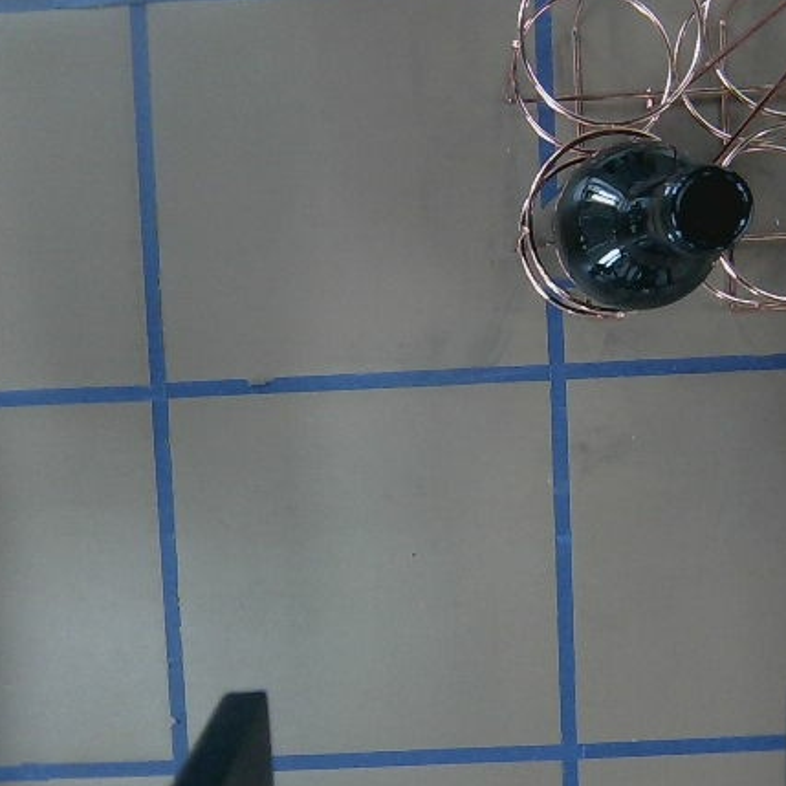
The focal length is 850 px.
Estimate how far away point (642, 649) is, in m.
0.532
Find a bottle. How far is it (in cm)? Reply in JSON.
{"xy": [625, 195], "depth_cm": 33.4}
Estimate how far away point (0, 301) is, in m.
0.524
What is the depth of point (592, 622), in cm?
53.1
